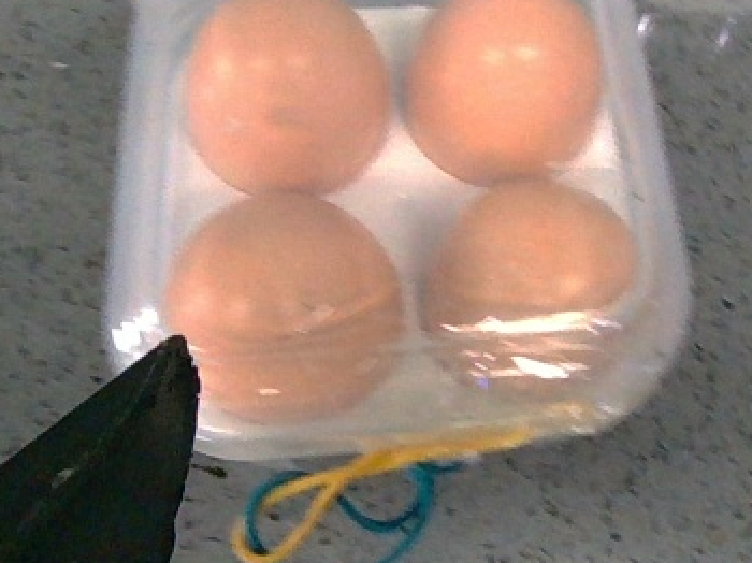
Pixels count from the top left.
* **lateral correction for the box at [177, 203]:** left
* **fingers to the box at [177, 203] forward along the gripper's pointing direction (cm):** 4.7
